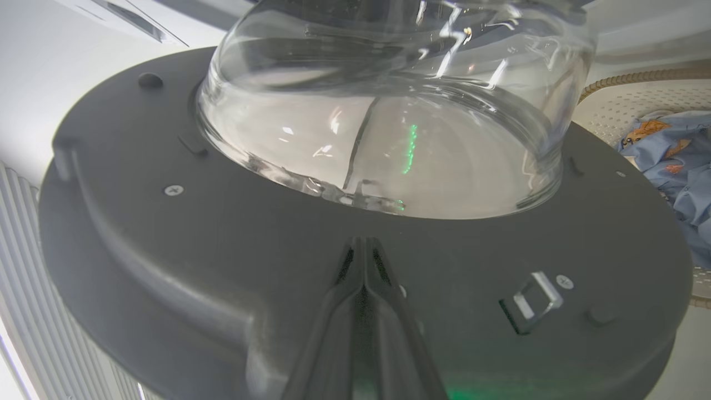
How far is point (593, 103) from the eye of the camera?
391 millimetres

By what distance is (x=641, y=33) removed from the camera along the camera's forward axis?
0.251 m

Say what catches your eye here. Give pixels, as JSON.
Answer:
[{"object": "metal latch", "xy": [532, 303]}]
